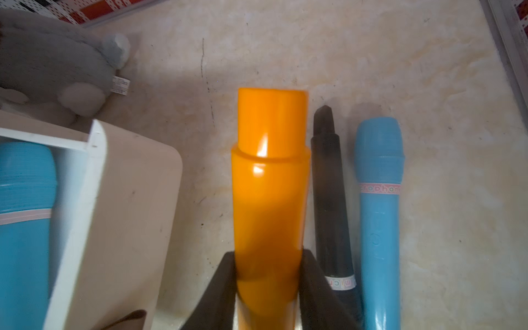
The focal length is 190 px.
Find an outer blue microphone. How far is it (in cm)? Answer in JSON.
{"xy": [378, 214], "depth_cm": 17.4}
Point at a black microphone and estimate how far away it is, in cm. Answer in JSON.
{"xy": [332, 200], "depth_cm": 19.2}
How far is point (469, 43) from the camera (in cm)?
21.3
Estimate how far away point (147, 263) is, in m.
0.155
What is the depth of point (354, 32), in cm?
24.7
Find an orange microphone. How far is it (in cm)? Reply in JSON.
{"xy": [270, 177], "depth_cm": 6.8}
